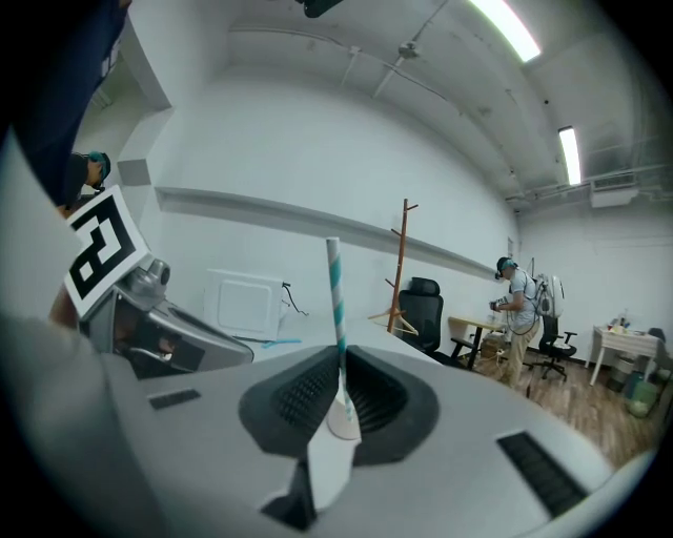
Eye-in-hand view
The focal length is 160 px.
Between point (421, 342) and point (252, 288), which is nearer the lens? Point (252, 288).
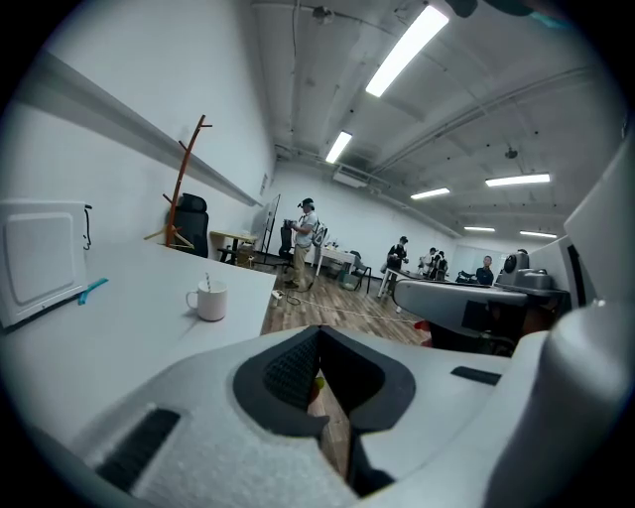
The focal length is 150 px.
Between point (238, 127) and point (455, 236), which is nearer the lens? Point (238, 127).
